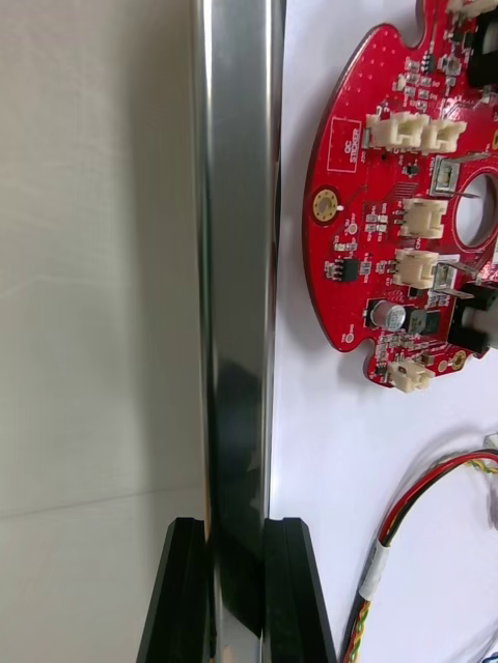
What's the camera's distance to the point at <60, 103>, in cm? Around 9.9 centimeters.
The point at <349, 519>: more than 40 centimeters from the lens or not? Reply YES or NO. NO
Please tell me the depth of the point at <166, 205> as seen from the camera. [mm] Its depth is about 113 millimeters.
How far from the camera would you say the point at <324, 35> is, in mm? 115 millimeters from the camera.
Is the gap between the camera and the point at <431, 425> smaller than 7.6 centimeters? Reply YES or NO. NO
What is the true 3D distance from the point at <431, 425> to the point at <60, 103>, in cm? Looks like 18.1 centimeters.
